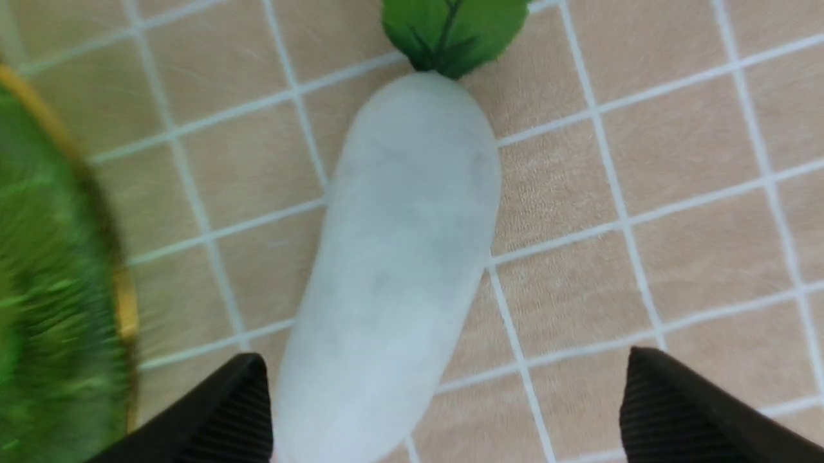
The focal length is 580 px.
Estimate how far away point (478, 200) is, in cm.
14.9
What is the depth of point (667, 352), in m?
0.198
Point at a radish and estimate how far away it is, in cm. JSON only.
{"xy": [402, 259], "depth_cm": 14.7}
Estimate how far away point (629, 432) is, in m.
0.115
